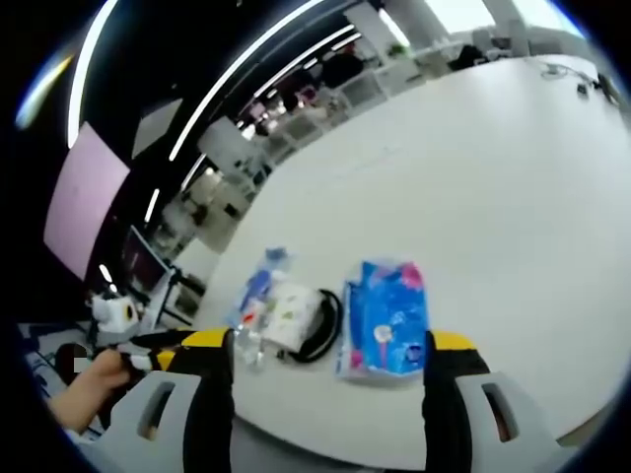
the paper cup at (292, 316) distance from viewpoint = 23.7 cm
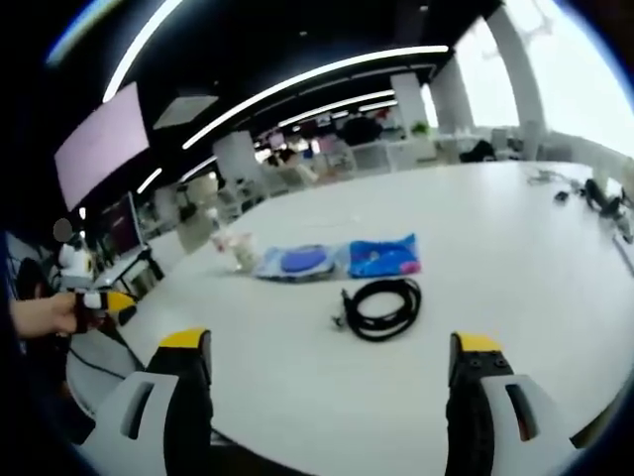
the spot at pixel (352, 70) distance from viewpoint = 368.5 cm
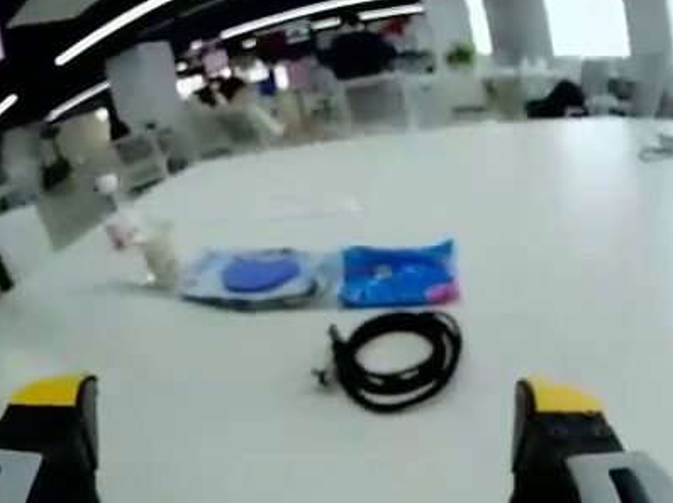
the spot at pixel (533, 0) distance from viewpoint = 317.6 cm
